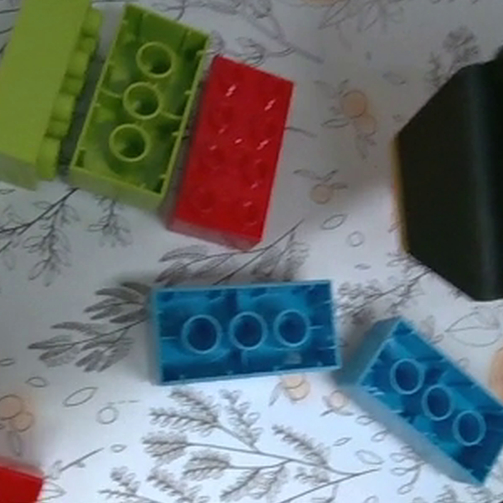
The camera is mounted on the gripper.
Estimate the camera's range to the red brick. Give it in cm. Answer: I'd say 23.1 cm.
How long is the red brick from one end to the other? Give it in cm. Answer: Probably 6.4 cm.
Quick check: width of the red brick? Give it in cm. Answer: Probably around 3.4 cm.
